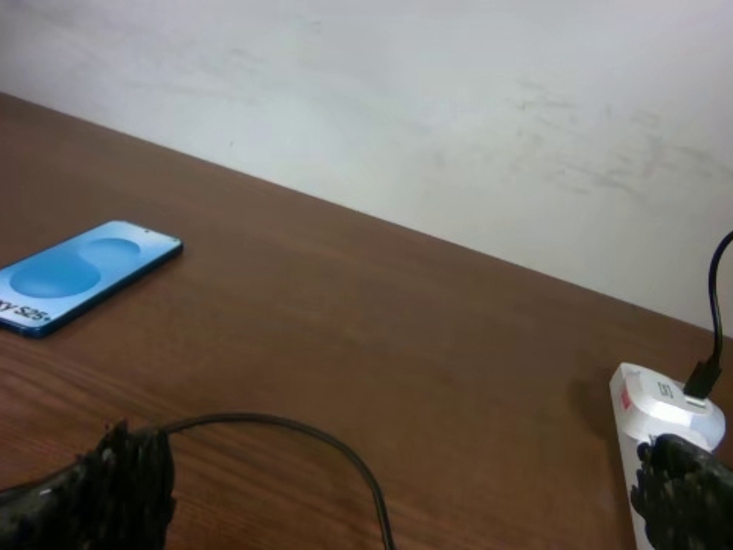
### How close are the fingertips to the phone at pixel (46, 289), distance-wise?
36.9 cm

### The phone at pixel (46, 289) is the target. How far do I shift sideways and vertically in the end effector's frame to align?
26.5 cm to the left, 8.5 cm down

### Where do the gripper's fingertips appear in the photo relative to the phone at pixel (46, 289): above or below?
below

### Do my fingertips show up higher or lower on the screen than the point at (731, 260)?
lower

